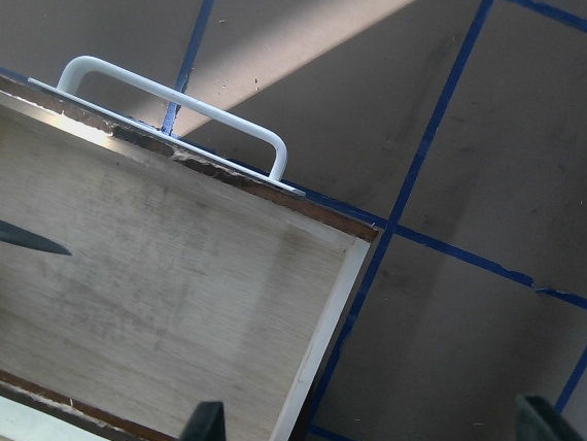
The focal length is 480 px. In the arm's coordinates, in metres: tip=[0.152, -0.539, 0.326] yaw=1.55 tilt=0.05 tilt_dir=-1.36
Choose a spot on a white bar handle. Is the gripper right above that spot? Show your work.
White bar handle: pixel (80, 65)
Going straight down, the gripper lands at: (361, 255)
Error right in the image ≈ -0.189 m
Error up in the image ≈ 0.157 m
Image right, in the arm's axes = (cos(yaw), sin(yaw)) = (cos(1.55), sin(1.55)) = (0.021, 1.000)
Image up, in the arm's axes = (-sin(yaw), cos(yaw)) = (-1.000, 0.021)
Move = error right · image right + error up · image up = -0.189 · (0.021, 1.000) + 0.157 · (-1.000, 0.021) = (-0.161, -0.186) m
Target = tip + move = (0.152, -0.539) + (-0.161, -0.186) = (-0.009, -0.725) m
Distance to move = √((-0.161)² + (-0.186)²) = 0.246 m
Lined up (within 0.02 m)? 0.246 ≥ 0.02, so no
